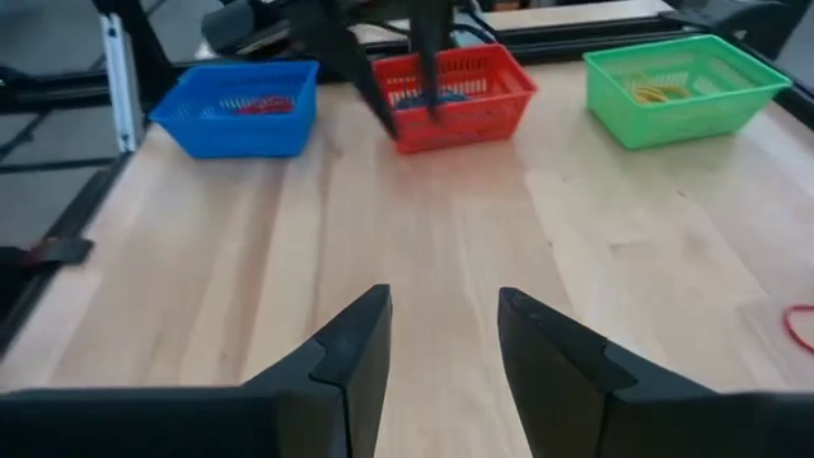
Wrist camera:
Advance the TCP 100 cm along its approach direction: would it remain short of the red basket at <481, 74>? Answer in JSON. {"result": false}
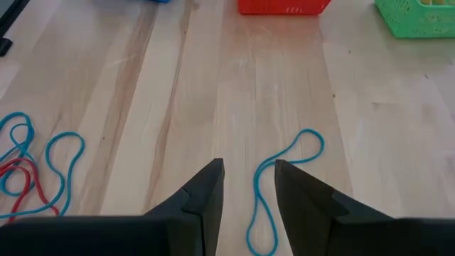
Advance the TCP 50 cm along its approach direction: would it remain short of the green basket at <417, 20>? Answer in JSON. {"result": false}
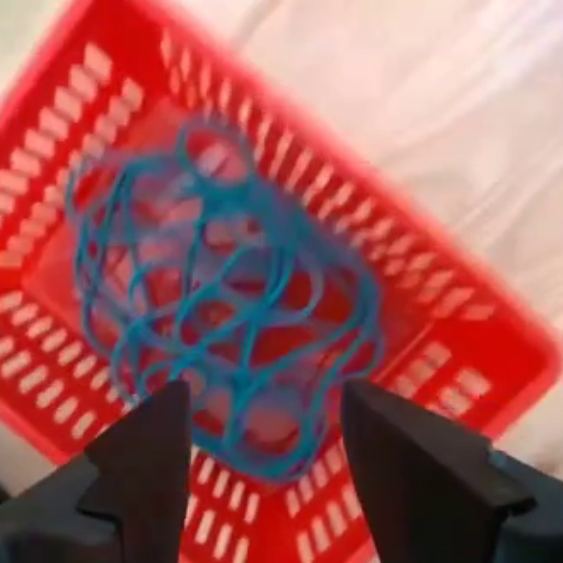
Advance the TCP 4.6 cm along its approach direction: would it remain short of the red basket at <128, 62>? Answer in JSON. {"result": true}
